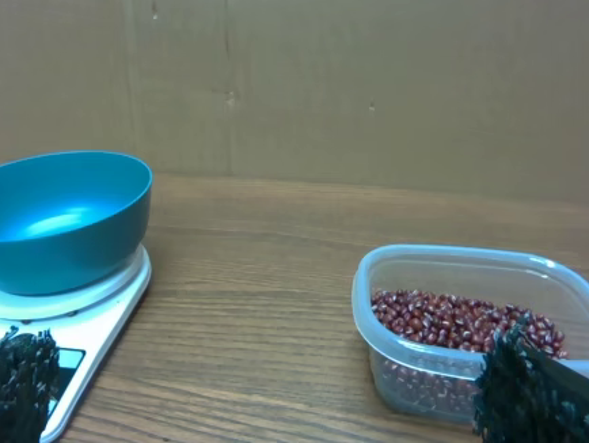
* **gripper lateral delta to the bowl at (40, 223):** Left by 23 cm
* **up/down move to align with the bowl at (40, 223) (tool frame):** Down by 13 cm
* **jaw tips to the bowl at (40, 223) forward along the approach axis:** 30 cm
